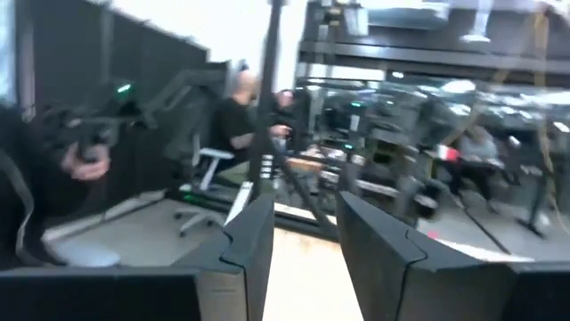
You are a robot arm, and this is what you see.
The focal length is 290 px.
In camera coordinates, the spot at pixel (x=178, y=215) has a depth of 9.0 ft.
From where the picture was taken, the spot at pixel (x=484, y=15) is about 11.8 ft away.
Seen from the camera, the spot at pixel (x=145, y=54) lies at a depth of 8.8 ft.
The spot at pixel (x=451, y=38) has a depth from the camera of 12.2 ft.
